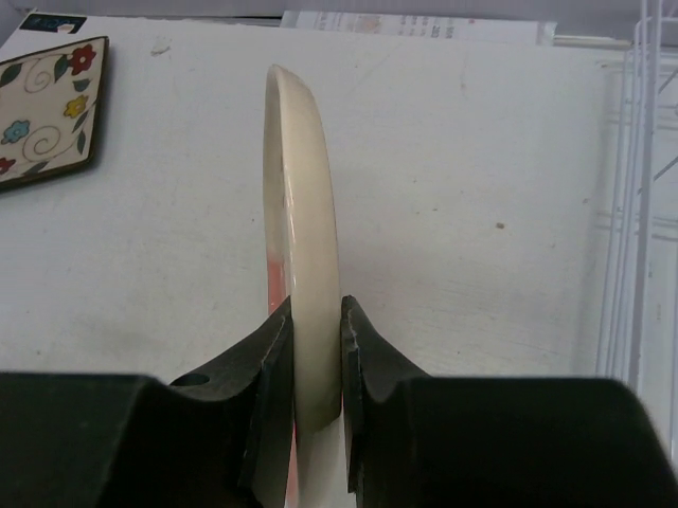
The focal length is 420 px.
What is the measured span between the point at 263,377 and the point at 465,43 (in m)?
0.465

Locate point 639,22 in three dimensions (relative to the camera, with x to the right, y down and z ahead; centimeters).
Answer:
(30.1, -23.9, 41.2)

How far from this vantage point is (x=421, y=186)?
0.376m

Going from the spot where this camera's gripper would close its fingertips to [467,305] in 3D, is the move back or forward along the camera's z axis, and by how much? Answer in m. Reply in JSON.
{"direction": "forward", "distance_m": 0.175}

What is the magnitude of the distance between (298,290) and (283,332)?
1.2 centimetres

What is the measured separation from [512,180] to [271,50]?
318mm

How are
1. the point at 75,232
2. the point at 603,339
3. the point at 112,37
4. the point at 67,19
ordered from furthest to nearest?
1. the point at 67,19
2. the point at 112,37
3. the point at 75,232
4. the point at 603,339

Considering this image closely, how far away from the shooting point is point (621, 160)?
35.3 cm

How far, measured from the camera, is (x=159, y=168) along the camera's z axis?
44.1cm

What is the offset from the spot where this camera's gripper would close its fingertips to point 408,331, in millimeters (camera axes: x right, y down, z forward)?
(60, 39, 174)

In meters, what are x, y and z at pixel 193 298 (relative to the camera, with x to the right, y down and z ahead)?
(-0.130, 0.035, 0.369)

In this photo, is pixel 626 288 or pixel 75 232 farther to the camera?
pixel 75 232

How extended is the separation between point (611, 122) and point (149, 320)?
0.451 m

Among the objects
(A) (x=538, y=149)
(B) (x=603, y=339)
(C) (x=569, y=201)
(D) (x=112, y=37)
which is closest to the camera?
(B) (x=603, y=339)

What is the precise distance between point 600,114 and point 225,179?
360 millimetres

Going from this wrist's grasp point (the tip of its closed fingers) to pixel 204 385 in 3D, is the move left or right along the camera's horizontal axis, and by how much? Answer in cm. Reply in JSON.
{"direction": "left", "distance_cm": 1.7}

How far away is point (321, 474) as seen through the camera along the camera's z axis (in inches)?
4.43

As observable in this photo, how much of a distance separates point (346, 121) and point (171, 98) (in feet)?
0.718

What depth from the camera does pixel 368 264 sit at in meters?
0.353

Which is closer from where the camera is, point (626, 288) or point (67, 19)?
point (626, 288)

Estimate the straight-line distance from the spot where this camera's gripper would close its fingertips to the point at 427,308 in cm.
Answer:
19.6

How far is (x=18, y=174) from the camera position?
17.80 inches

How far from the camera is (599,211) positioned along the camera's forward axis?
33.7 cm

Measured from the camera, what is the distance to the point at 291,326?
0.114 meters

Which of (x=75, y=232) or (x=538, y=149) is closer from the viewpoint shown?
(x=538, y=149)

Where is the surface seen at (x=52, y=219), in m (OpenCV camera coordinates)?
(-0.306, -0.043, 0.437)

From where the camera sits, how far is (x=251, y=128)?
1.445 feet
